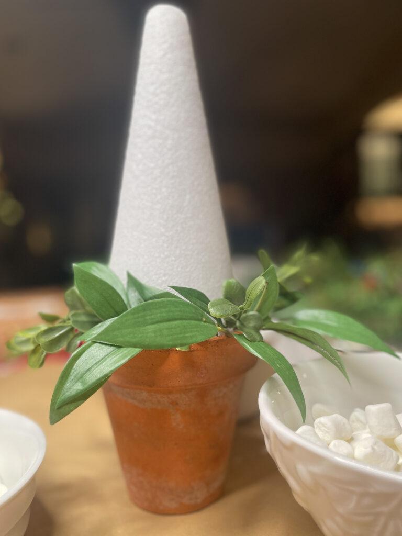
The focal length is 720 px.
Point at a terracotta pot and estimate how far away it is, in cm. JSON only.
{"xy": [177, 422], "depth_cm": 46.4}
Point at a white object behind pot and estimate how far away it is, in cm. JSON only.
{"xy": [170, 170], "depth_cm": 49.4}
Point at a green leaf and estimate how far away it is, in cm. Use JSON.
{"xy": [159, 326], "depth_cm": 40.9}
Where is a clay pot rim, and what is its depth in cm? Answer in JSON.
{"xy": [185, 365], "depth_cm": 43.9}
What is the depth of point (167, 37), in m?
0.505
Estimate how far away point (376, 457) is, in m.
0.385
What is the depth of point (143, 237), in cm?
49.3
